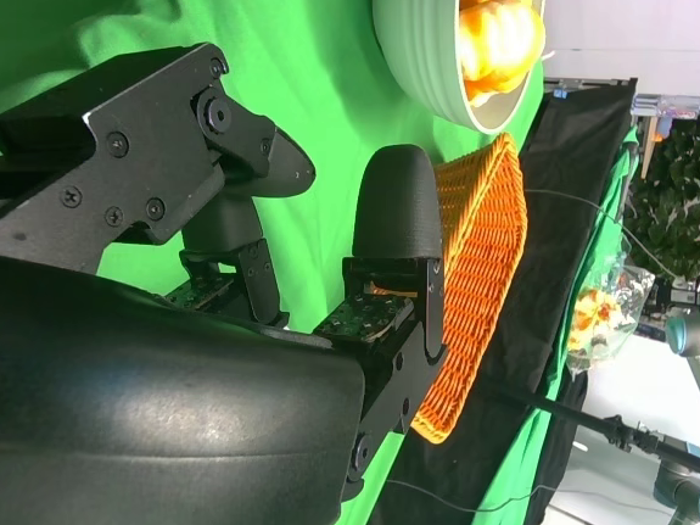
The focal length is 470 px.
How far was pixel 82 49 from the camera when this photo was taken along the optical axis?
214 mm

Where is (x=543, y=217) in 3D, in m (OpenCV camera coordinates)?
(0.445, -0.104, 1.067)

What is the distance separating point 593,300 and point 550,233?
173mm

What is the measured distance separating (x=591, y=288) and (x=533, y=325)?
15.1cm

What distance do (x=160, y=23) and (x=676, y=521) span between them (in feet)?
5.088

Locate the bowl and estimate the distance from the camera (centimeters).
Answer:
(420, 39), 31.9 centimeters

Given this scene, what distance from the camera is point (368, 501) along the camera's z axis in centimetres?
56.2

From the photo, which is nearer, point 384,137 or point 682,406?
point 384,137

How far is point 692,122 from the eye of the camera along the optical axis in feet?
13.338

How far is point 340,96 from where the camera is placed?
363 mm

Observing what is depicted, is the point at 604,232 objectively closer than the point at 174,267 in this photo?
No

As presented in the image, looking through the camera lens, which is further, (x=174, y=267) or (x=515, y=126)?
(x=515, y=126)

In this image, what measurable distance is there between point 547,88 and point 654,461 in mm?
1180

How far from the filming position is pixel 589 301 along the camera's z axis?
97.1cm

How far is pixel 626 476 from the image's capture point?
1.446 metres

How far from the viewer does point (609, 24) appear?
7.486ft

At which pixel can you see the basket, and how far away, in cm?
(475, 283), 56.1 cm

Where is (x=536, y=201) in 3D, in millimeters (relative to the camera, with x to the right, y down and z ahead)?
(438, -143, 1092)

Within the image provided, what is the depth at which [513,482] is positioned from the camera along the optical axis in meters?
0.901
